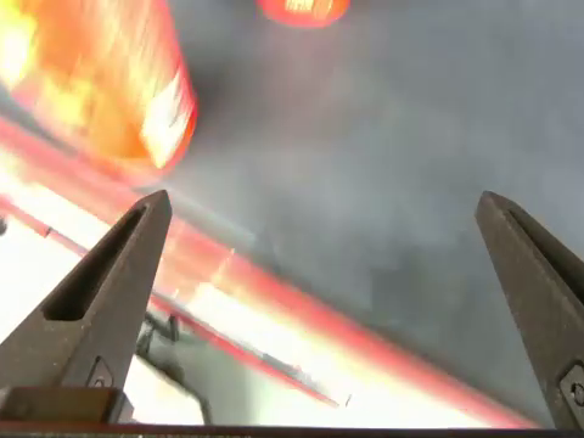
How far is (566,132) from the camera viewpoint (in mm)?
237

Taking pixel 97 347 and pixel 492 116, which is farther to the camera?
pixel 492 116

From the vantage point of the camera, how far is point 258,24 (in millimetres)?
252

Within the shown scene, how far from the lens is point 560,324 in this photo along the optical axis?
0.271 feet

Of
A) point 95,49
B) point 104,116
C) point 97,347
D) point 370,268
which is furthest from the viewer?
point 370,268

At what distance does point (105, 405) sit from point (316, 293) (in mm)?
136

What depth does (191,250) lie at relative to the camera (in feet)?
0.659

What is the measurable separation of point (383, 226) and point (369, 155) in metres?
0.043

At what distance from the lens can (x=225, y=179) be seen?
0.692ft

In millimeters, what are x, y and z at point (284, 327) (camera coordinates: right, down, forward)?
(-4, 53, 195)

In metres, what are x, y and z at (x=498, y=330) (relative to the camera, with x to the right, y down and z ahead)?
(0.099, 0.054, 0.191)

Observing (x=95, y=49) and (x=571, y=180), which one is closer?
(x=95, y=49)

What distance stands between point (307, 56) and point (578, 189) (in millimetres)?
174

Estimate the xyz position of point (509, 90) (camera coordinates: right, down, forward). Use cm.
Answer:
(13.3, -7.9, 24.5)

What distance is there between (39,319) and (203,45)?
21.0 centimetres

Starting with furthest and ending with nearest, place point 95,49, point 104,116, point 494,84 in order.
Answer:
point 494,84
point 104,116
point 95,49

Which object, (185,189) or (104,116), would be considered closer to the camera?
(104,116)

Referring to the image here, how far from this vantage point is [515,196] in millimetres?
219

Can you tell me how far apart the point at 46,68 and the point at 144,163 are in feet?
0.242

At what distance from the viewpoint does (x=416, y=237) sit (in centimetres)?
20.6

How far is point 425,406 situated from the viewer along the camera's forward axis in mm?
184

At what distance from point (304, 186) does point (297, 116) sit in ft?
0.148

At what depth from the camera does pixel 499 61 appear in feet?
0.829
